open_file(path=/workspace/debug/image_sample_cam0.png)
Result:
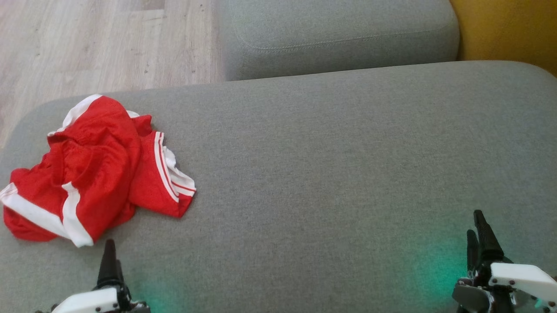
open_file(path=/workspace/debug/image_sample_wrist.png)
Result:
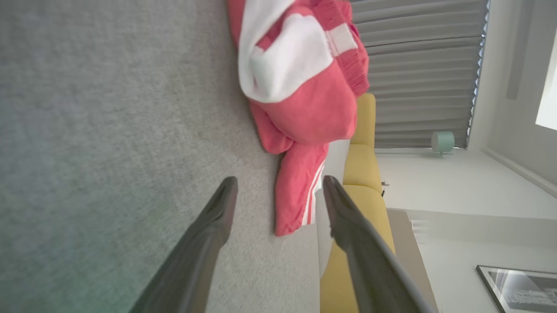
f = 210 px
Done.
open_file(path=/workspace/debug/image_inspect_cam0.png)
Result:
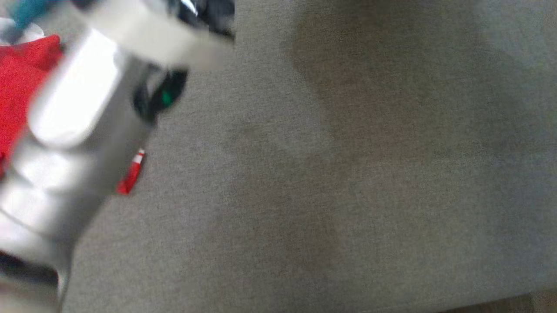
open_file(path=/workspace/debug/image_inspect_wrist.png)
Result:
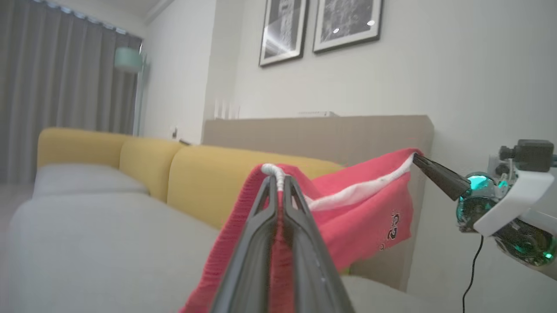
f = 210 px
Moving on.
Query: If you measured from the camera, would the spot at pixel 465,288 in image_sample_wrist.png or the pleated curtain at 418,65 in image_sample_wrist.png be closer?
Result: spot at pixel 465,288 in image_sample_wrist.png
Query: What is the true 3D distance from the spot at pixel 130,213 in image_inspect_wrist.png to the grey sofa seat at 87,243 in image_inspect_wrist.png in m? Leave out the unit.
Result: 0.3
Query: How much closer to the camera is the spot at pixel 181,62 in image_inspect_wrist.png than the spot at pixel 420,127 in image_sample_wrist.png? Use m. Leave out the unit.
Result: 1.2
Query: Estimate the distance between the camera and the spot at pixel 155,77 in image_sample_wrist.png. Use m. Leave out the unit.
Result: 0.1
